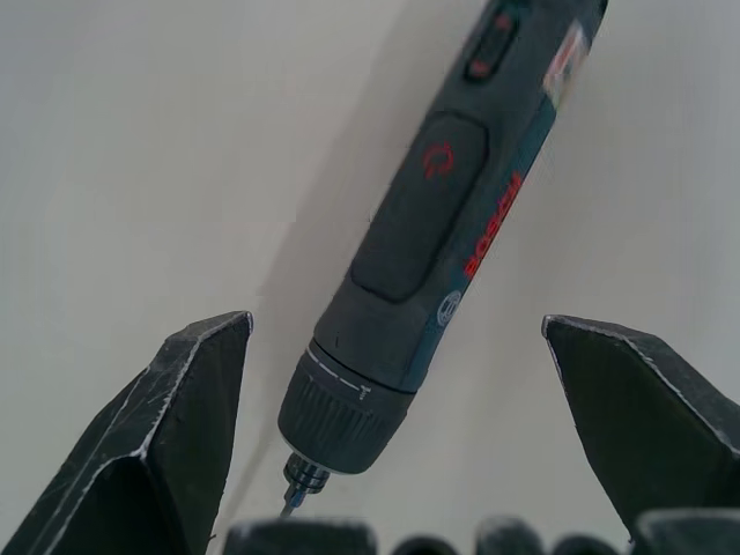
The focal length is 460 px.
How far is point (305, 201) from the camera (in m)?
0.160
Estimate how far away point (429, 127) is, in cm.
12.7
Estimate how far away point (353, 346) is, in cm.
12.9
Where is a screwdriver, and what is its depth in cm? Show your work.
Location: (361, 372)
Opposite edges: (372, 221), (475, 273)
Apparent size = √((475 - 372)² + (273 - 221)²) = 115 px
Actual size ≈ 3.3 cm
Depth = focal length · actual size / apparent size = 460 · 3.3 / 115 = 13.2 cm
